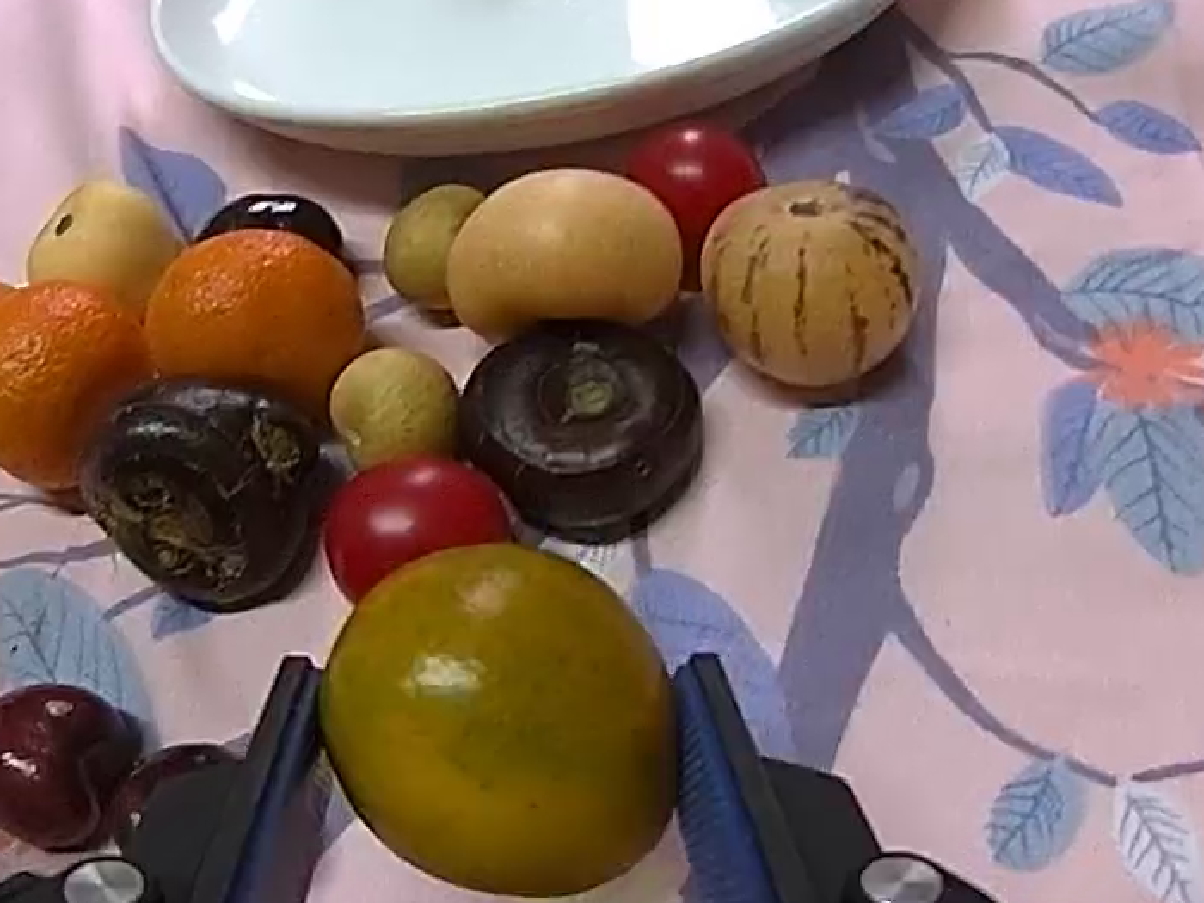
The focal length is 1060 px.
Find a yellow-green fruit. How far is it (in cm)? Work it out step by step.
Position in the image: (393, 401)
Endpoints: (331, 414), (455, 395)
Apparent size = √((455 - 331)² + (414 - 395)²) = 125 px
Real size ≈ 2.4 cm
Depth = focal length × real size / apparent size = 1060 × 2.4 / 125 = 20.4 cm
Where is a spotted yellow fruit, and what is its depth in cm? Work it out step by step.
Position in the image: (812, 277)
Endpoints: (704, 285), (919, 285)
Apparent size = 919 - 704 = 215 px
Real size ≈ 3.9 cm
Depth = focal length × real size / apparent size = 1060 × 3.9 / 215 = 19.2 cm
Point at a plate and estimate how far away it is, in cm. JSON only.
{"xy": [325, 12], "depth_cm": 32.2}
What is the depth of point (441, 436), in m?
0.199
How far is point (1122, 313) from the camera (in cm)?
18.8
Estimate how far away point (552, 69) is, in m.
0.273
